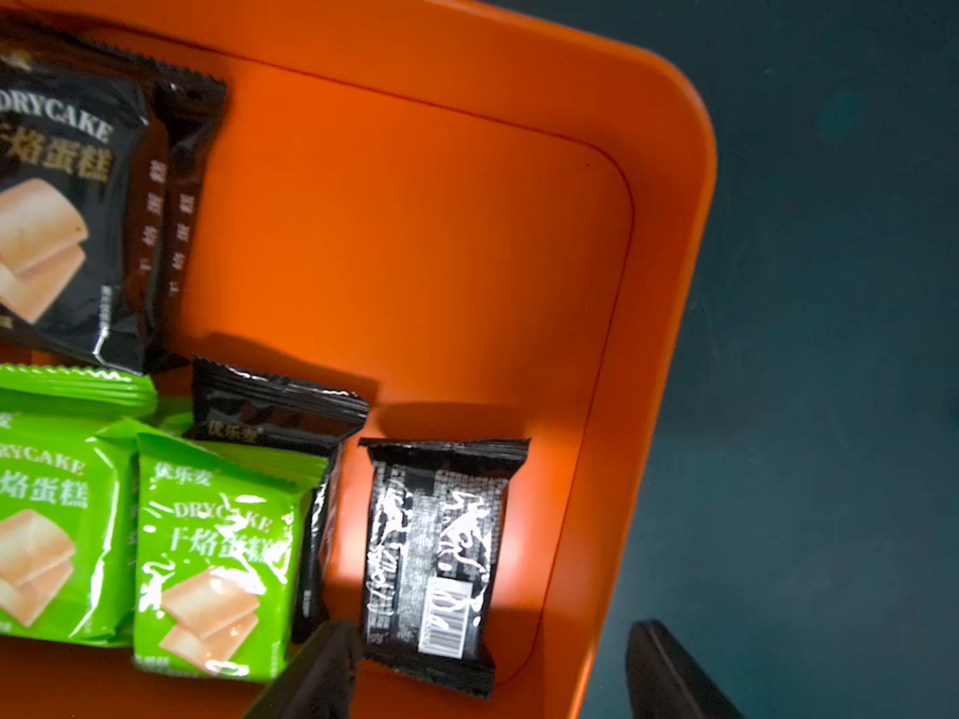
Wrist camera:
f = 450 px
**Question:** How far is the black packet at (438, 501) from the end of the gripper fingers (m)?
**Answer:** Looks like 0.056 m.

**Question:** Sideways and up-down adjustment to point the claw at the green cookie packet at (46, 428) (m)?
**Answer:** 0.118 m left and 0.026 m up, then it's aligned.

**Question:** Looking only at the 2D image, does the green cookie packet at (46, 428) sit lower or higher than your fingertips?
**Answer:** The green cookie packet at (46, 428) is higher in the 2D image.

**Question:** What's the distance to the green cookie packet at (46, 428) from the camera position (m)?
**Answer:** Approximately 0.124 m.

